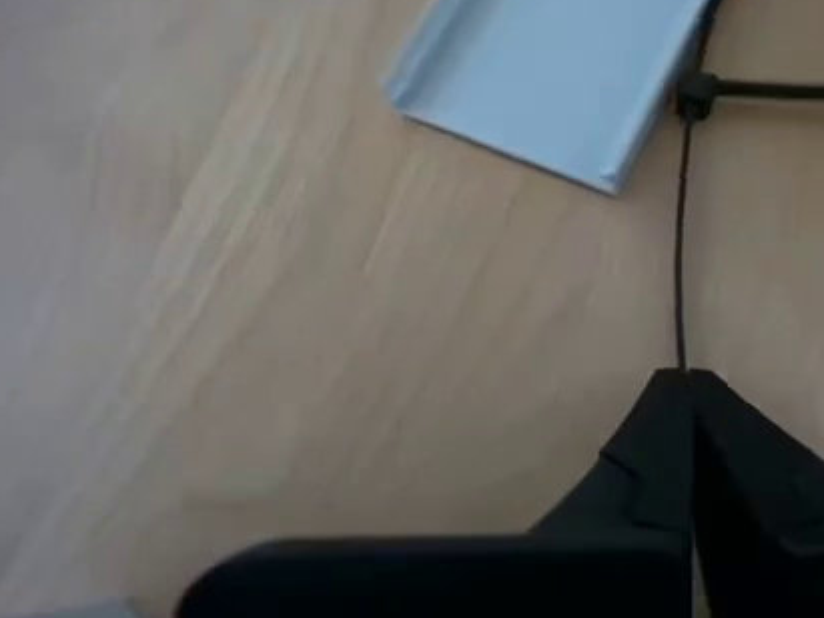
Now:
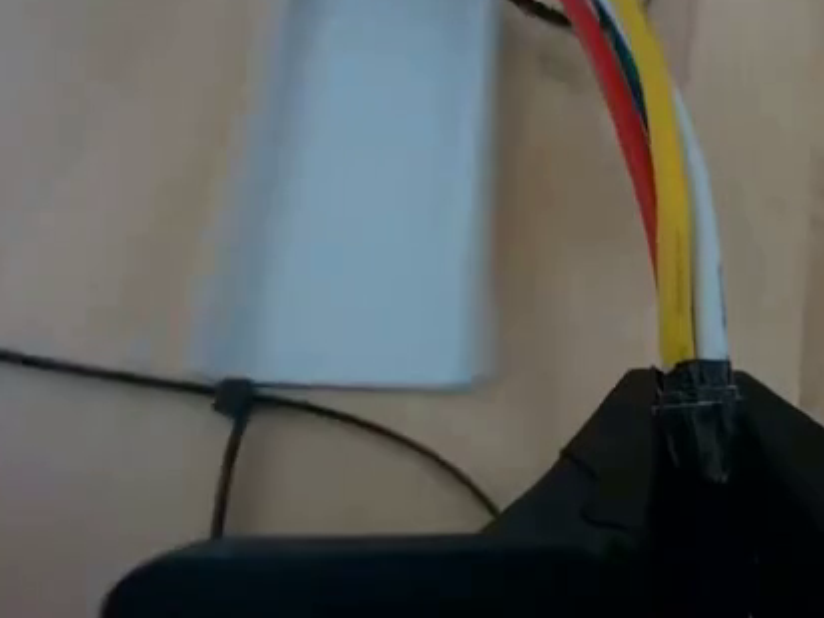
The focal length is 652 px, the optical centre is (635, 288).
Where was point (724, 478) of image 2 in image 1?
on the gripper
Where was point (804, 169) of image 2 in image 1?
out of view
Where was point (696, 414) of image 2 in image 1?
on the gripper
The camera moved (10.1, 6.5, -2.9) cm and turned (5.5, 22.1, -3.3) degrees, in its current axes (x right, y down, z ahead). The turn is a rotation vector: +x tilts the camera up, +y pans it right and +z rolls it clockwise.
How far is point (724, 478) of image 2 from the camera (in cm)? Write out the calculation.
Match in image 1: it moves with the camera, so can't triangulate
Estimated depth ≈ 8.8 cm
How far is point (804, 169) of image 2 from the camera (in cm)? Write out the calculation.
Match in image 1: out of view, so can't triangulate
Estimated depth ≈ 19.7 cm
